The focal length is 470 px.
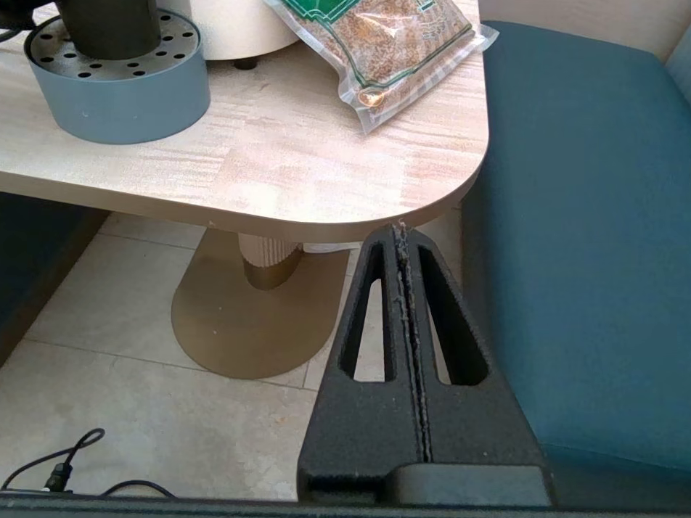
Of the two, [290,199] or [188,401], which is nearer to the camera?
[290,199]

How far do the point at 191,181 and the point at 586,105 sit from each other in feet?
3.10

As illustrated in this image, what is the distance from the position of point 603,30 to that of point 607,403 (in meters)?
1.04

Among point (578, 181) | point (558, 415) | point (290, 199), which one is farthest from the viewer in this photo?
point (578, 181)

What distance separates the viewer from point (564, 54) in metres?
1.12

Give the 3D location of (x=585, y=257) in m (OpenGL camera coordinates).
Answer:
(0.370, 0.002, -0.705)

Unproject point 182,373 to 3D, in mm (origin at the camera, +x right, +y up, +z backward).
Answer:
(-330, -233, -943)

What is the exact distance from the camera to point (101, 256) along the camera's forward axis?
3.666ft

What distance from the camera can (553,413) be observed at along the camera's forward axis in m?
0.55

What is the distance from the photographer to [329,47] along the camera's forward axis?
14.33 inches

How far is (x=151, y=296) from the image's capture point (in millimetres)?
1053

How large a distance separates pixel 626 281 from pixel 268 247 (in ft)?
2.19

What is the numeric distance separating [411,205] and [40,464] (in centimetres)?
87.7

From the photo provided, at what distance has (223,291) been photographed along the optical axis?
1.07 meters

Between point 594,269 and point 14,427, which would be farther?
point 14,427

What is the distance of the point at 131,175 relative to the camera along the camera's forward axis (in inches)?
12.54

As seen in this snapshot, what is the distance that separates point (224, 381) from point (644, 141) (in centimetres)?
97.1

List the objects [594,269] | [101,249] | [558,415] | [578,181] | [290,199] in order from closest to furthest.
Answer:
[290,199], [558,415], [594,269], [578,181], [101,249]

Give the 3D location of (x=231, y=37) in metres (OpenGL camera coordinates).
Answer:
(-0.095, 0.185, -0.389)

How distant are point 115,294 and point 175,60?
85.3 cm

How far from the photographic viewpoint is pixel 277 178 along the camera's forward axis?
329 millimetres

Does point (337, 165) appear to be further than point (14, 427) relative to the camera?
No

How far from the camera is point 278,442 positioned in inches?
34.19
